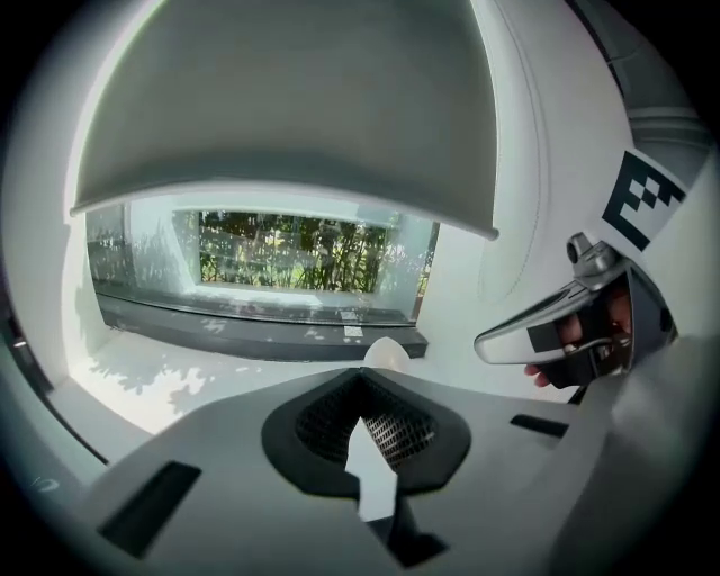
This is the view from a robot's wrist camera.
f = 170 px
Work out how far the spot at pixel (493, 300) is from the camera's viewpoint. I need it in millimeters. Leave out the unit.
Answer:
266
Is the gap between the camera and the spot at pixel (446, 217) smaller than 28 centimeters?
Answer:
Yes.
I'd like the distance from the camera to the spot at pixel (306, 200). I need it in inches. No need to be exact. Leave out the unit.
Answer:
19
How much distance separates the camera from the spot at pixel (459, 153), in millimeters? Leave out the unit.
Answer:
179
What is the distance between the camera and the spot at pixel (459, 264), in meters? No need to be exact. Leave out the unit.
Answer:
0.35
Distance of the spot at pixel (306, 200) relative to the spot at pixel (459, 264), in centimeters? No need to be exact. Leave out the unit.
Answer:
47
